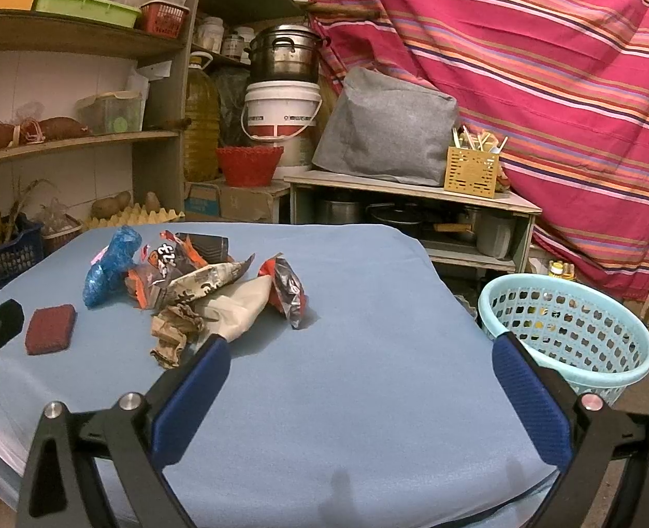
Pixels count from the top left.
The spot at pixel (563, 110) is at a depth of 0.89 m.
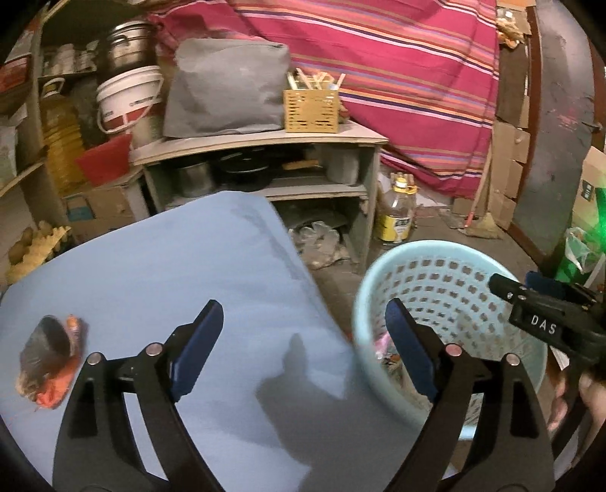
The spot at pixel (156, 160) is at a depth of 0.58 m.
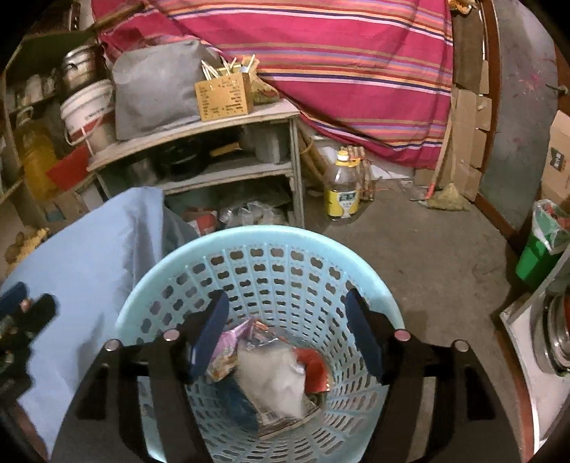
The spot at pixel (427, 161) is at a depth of 1.11 m.
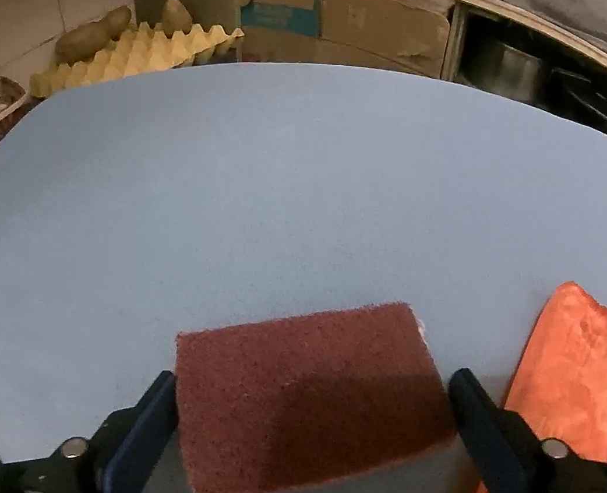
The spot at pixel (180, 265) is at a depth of 0.15 m.
